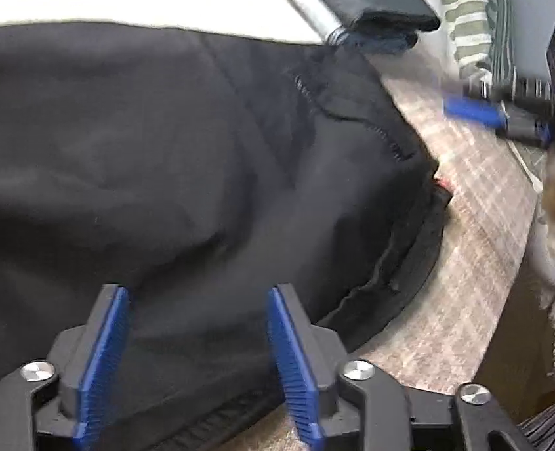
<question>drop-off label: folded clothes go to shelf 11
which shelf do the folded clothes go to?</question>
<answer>shelf 11</answer>
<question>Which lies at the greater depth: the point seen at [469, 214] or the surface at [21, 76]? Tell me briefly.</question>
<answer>The point seen at [469, 214] is farther.</answer>
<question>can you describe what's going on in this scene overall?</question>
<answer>a large piece of dark fabric, which looks like clothing, is spread over a light patterned surface. two gripper fingers with blue pads reach in from the bottom, and part of another similar gripper shows blurry at the right. more folded cloth sits near the top right.</answer>
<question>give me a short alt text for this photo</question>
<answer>gripper over dark folded fabric</answer>
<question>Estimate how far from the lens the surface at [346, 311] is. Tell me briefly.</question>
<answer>19.7 cm.</answer>
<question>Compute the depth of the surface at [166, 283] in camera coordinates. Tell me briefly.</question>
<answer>15.4 cm.</answer>
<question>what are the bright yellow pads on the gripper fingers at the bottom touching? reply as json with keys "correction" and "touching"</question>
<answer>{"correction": "the pads are blue, not yellow", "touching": "they're over the dark fabric, but contact isn't clear"}</answer>
